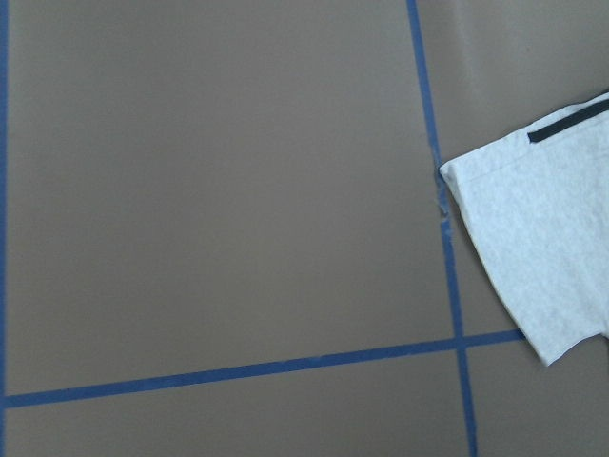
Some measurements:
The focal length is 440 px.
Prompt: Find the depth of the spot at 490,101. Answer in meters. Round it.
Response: 0.43 meters

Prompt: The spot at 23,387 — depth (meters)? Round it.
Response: 0.34 meters

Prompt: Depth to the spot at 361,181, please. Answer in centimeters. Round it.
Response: 40 centimeters

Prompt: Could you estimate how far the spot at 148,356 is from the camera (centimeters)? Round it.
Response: 35 centimeters

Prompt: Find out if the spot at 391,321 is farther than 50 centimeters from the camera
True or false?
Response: False

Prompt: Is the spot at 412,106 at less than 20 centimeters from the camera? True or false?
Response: False

